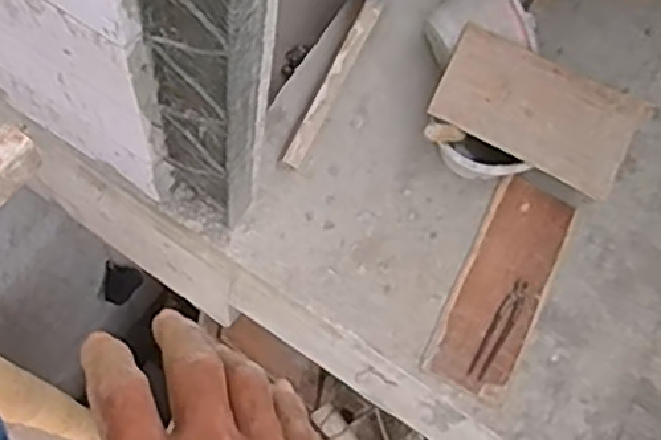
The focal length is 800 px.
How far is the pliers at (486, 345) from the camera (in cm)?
157.7
